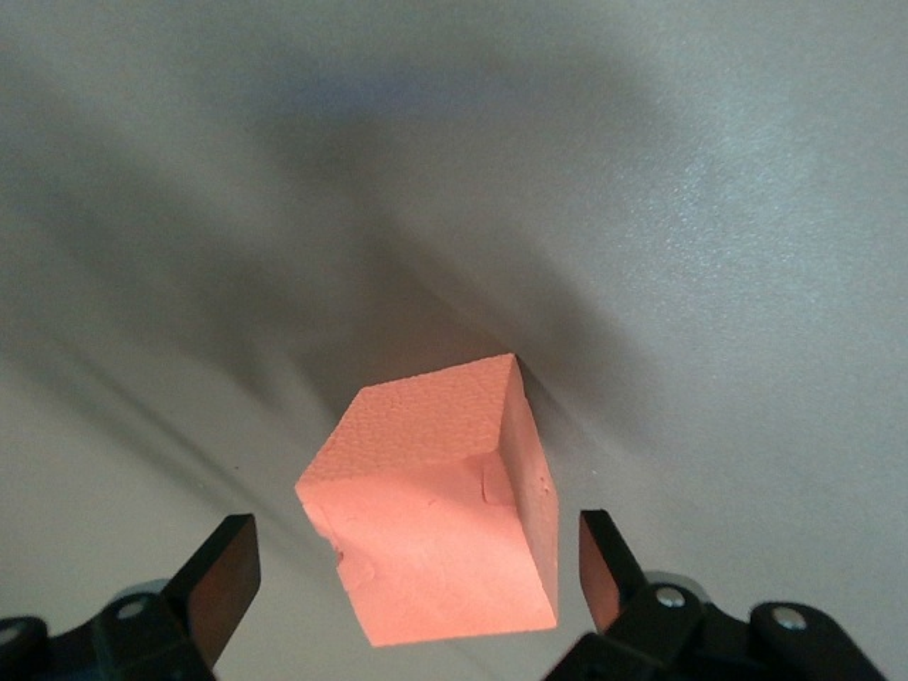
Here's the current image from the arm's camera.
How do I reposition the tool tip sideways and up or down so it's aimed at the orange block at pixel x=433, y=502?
right: 0.4 centimeters and up: 2.0 centimeters
